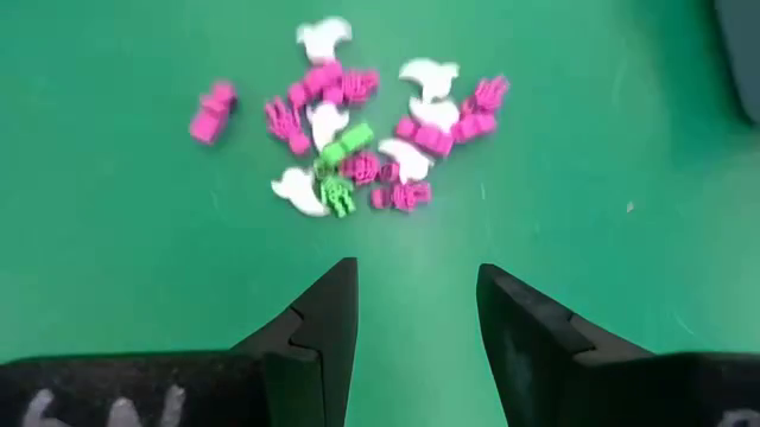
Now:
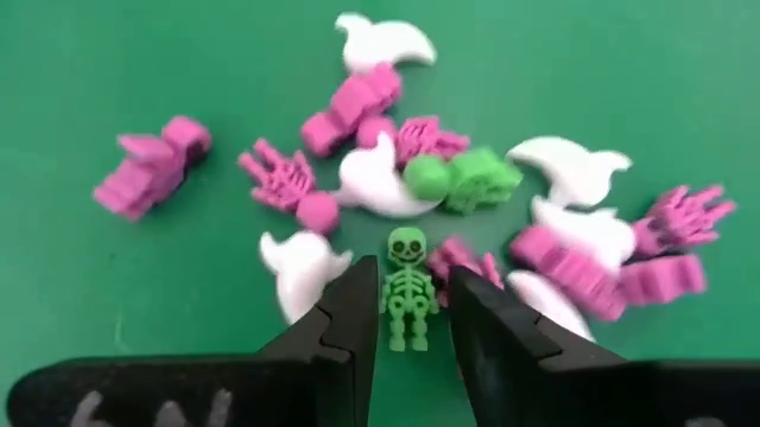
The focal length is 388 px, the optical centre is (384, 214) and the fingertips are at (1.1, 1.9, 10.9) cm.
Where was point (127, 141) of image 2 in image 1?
[201, 98]
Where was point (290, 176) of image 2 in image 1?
[288, 122]
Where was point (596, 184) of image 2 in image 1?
[440, 86]
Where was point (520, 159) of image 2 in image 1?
[403, 79]
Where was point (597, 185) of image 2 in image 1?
[443, 87]
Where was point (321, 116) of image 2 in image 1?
[298, 86]
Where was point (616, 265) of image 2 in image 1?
[449, 127]
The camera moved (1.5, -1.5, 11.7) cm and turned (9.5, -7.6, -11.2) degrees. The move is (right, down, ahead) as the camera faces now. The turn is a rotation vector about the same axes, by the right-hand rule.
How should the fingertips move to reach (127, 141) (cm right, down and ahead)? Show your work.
Match in image 1: (201, 98)
Lens distortion: small
With the camera's turn undone = (201, 98) rotated by (-9.5, 7.6, 11.2) degrees = (283, 143)
Parallax in x = 283 - 127 = 156 px
Pixels from centre = 283 - 384 = -101 px
Depth = (focal length * move right - pixels from centre * move ahead) / parallax = (388 * 1.5 - (-101) * 11.7) / 156 = (582 - (-1181.7)) / 156 = 1763.7 / 156 = 11.3 cm
Right of the camera = (x - centre x) * depth / focal length = (127 - 384) * 11.3 / 388 = -7.5 cm
Down from the camera = (y - centre y) * depth / focal length = (141 - 214) * 11.3 / 388 = -2.1 cm
From the fingertips = (right, down, depth) - fingertips = (-7.5, -2.1, 11.3) - (1.1, 1.9, 10.9) = (-8.6, -4.0, 0.4) cm
Would closing now pinch that exact spot? no
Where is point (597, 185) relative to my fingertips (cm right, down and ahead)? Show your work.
Match in image 1: (443, 87)
Lens distortion: small
With the camera's turn undone = (443, 87) rotated by (-9.5, 7.6, 11.2) degrees = (511, 171)
Parallax in x = 511 - 597 = -86 px
Pixels from centre = 511 - 384 = 127 px
Depth = (focal length * move right - pixels from centre * move ahead) / parallax = (388 * 1.5 - 127 * 11.7) / (-86) = (582 - 1485.9) / (-86) = -903.9 / (-86) = 10.5 cm
Right of the camera = (x - centre x) * depth / focal length = (597 - 384) * 10.5 / 388 = 5.8 cm
Down from the camera = (y - centre y) * depth / focal length = (185 - 214) * 10.5 / 388 = -0.8 cm
From the fingertips = (right, down, depth) - fingertips = (5.8, -0.8, 10.5) - (1.1, 1.9, 10.9) = (4.7, -2.7, -0.4) cm
Would closing now pinch that exact spot? no
